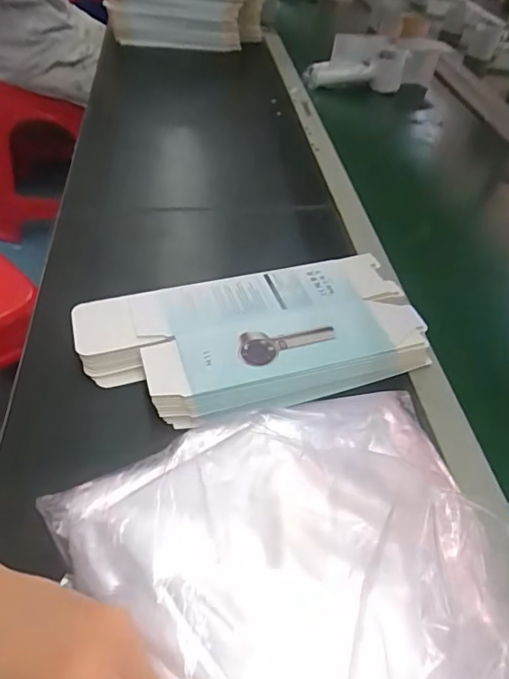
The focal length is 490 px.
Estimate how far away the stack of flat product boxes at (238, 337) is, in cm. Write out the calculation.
Opposite edges: (86, 374), (418, 314)
Physical span ≈ 27.0 cm
Apparent span = sqrt((418 - 86)^2 + (374 - 314)^2) = 337 px
Distance from the camera = focal length * physical span / apparent span = 490 * 27.0 / 337 = 39.3 cm
